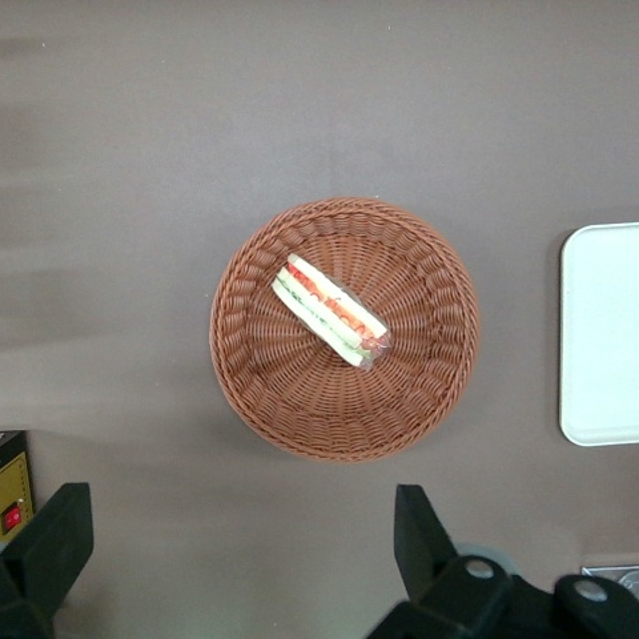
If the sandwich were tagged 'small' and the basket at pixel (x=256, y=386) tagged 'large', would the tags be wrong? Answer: no
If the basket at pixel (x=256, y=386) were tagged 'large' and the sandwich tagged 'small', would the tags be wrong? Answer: no
